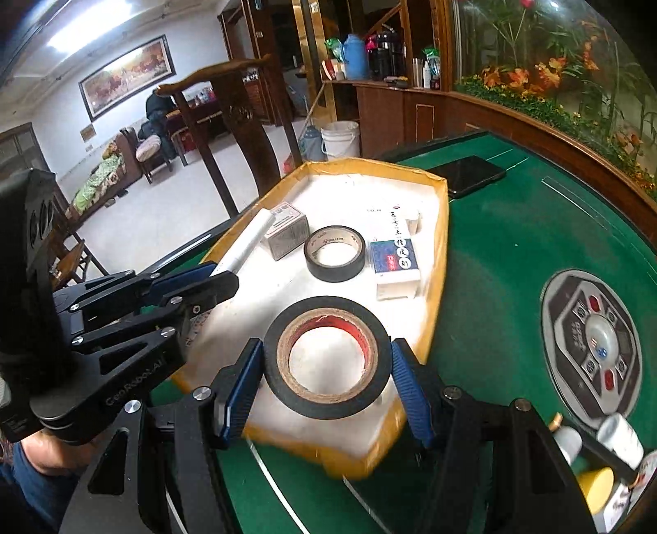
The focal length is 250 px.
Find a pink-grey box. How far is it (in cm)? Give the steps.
Location: (285, 229)
Edge pixels: (264, 242), (304, 214)
Size in the image = sqrt((304 - 264)^2 + (242 - 214)^2) = 49 px
Real size ≈ 4.7 cm
Depth = focal length * real size / size in the image = 250 * 4.7 / 49 = 24.0 cm
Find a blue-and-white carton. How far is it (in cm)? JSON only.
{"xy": [393, 263], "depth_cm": 18.7}
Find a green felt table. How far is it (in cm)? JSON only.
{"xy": [513, 255], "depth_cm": 22.3}
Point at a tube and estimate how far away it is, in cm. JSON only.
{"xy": [246, 242], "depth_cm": 17.0}
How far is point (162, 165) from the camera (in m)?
2.860
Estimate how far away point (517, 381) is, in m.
0.144
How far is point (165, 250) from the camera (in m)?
1.633
